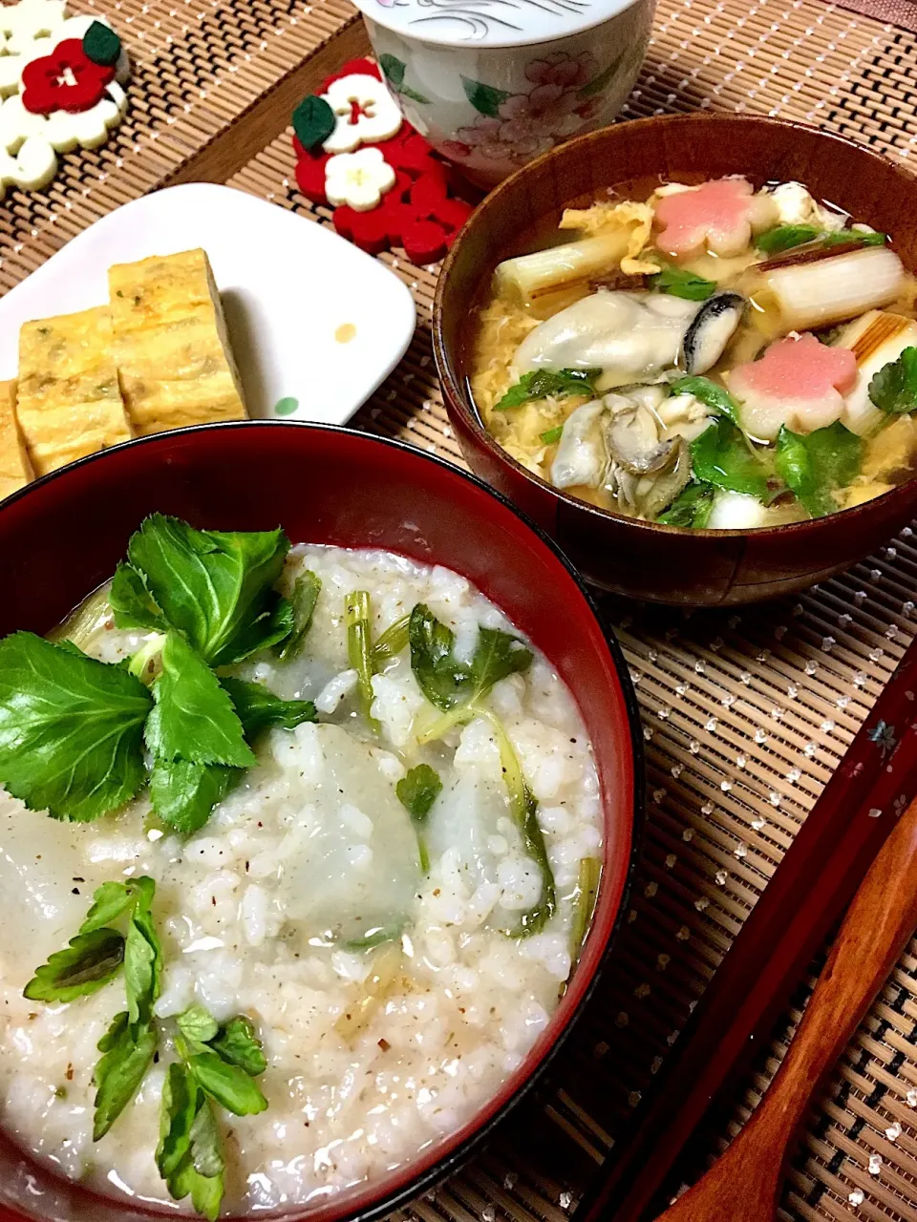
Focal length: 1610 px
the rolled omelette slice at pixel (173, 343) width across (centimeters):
2.9
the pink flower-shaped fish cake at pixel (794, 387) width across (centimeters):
2.9
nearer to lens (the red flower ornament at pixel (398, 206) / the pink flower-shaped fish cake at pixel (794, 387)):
pink flower-shaped fish cake
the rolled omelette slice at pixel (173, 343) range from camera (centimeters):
41.4
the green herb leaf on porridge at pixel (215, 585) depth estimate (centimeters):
33.5
